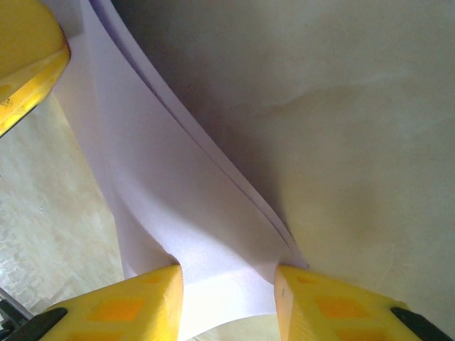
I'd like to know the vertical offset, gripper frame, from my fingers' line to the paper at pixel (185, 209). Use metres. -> Move 0.018 m up.
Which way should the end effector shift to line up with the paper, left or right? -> Left, as far as I can tell.
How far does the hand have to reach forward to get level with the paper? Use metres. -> Something like 0.016 m.
